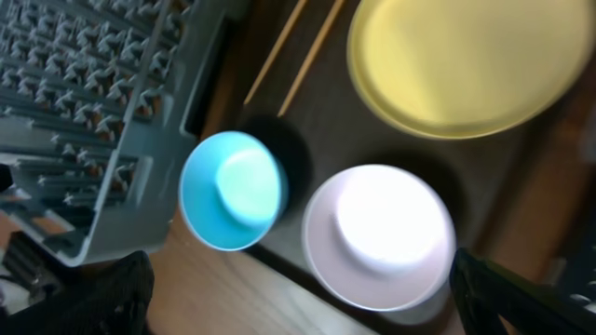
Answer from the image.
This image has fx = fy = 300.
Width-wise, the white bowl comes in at 12 centimetres.
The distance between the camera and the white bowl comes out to 28 centimetres.
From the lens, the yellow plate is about 27 centimetres away.
